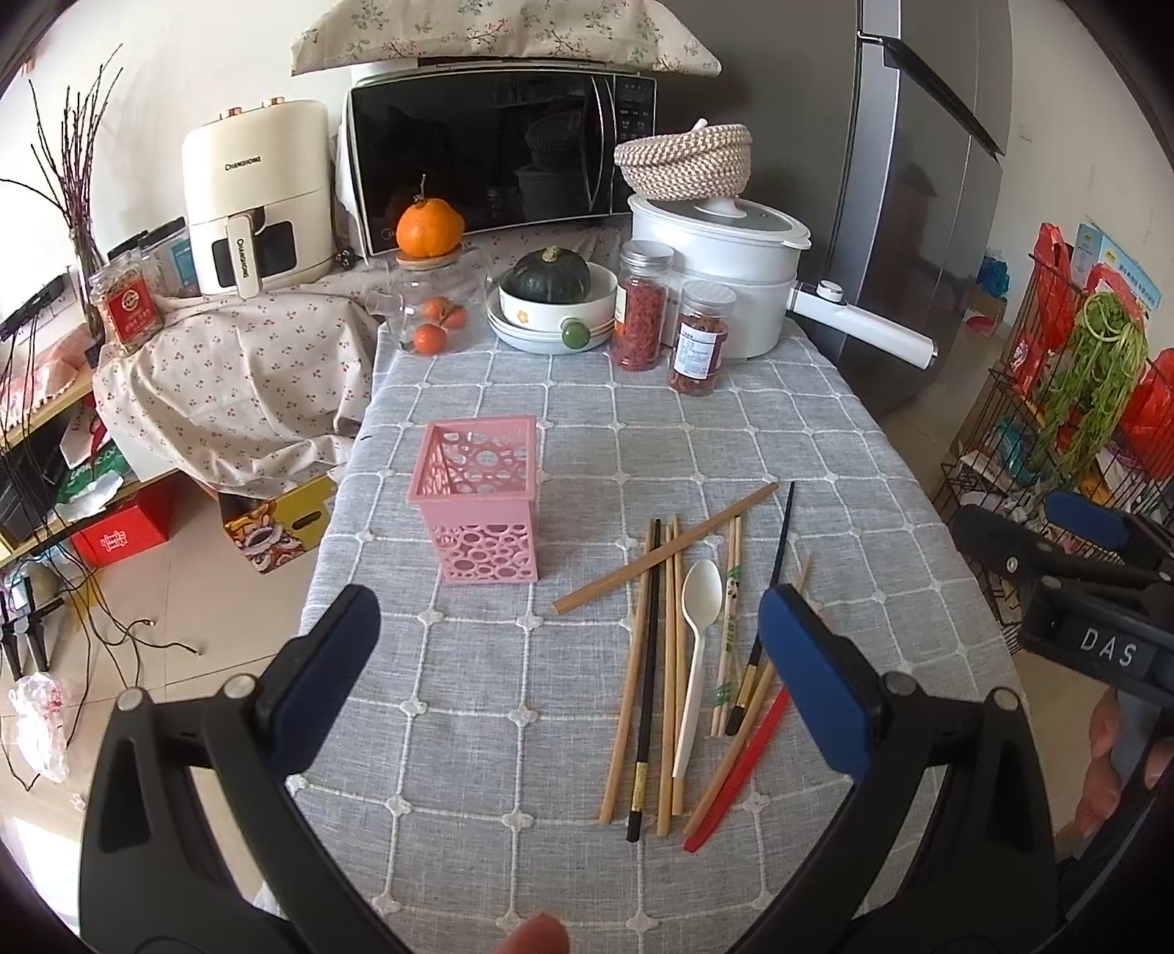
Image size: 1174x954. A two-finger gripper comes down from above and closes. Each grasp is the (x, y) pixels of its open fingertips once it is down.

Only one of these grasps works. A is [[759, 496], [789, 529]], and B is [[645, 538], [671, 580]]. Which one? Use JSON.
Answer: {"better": "B", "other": "finger_hits_object"}

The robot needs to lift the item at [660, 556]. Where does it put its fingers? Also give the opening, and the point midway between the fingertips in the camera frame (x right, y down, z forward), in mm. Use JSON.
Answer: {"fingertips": [[667, 533], [692, 560]], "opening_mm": 32, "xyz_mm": [89, 67, 345]}

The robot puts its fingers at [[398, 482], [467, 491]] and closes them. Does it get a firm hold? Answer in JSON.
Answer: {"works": true}

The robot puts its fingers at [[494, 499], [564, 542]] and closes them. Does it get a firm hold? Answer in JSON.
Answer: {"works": true}

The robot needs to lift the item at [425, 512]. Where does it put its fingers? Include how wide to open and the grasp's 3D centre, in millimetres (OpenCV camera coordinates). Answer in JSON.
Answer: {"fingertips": [[413, 511], [548, 521]], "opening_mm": 90, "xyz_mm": [-57, 35, 283]}

